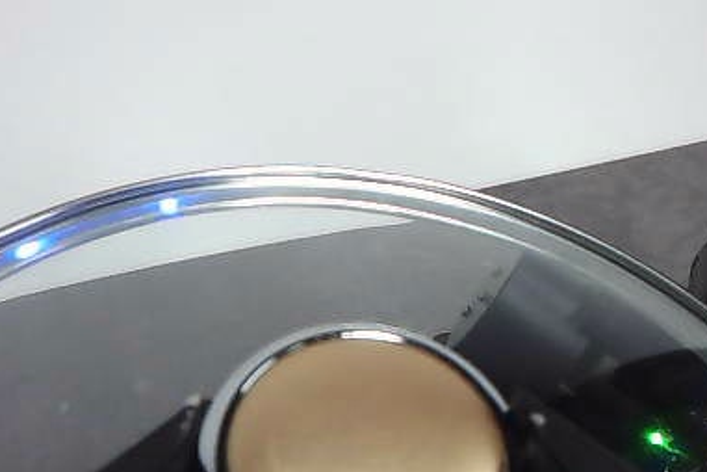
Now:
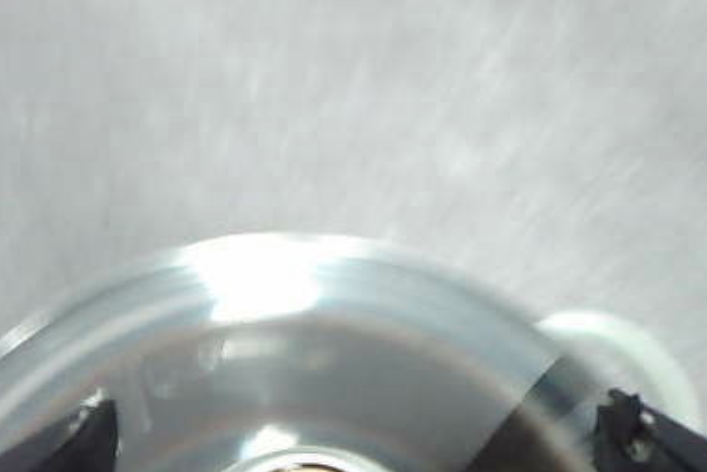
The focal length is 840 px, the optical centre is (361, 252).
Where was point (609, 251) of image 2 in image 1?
hidden
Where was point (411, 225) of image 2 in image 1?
hidden
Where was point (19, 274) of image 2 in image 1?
hidden
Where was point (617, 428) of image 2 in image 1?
on the gripper
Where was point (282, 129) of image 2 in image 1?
hidden
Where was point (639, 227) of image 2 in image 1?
hidden
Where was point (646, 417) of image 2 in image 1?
on the gripper
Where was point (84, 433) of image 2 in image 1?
on the gripper
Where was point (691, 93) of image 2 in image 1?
out of view
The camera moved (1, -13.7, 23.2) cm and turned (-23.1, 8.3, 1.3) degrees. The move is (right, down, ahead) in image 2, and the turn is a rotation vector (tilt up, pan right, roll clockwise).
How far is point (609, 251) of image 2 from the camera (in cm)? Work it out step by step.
In image 1: hidden, so can't triangulate
Depth: about 47.7 cm
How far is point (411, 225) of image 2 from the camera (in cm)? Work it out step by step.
In image 1: hidden, so can't triangulate
Depth: about 47.6 cm
